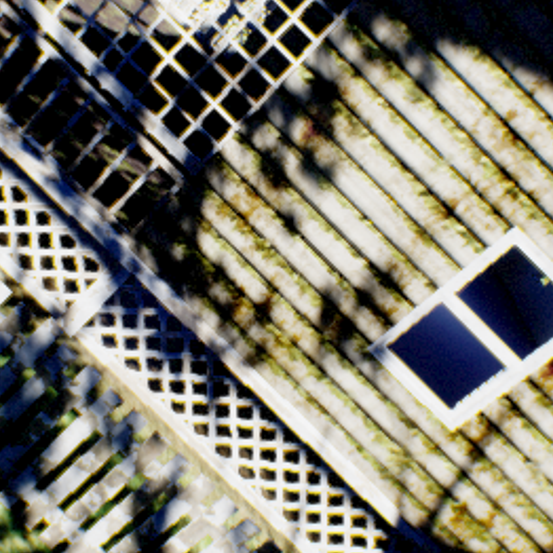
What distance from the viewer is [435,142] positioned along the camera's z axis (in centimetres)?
525

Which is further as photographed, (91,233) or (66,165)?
(66,165)

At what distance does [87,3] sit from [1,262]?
20.0 feet

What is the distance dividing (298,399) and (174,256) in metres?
1.71

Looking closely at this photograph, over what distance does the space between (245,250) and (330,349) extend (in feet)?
3.74

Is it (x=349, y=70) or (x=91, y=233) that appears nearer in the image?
(x=349, y=70)

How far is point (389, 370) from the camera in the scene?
19.5 feet

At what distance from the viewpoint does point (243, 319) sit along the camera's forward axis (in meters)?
5.99

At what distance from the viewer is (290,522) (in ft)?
22.1

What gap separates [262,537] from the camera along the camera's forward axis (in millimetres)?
6514

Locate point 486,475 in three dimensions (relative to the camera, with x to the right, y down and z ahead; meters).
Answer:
(1.82, 1.72, 6.18)

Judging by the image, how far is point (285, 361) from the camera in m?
6.08

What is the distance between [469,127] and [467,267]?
3.68ft

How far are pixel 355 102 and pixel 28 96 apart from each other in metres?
3.50

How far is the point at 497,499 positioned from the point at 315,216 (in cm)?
300

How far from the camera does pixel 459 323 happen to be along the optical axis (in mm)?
14423

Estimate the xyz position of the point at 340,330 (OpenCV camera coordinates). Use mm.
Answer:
(539, 442, 5902)

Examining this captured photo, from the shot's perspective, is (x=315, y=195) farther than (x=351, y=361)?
No

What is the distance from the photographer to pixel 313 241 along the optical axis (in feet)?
18.6

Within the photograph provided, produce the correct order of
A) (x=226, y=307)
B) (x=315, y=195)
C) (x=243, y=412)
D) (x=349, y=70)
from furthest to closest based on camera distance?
(x=243, y=412) > (x=226, y=307) > (x=315, y=195) > (x=349, y=70)

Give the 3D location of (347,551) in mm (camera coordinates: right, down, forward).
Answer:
(657, 2614, 6765)

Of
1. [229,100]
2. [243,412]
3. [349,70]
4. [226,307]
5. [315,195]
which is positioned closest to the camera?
[349,70]

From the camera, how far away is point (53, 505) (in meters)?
4.48
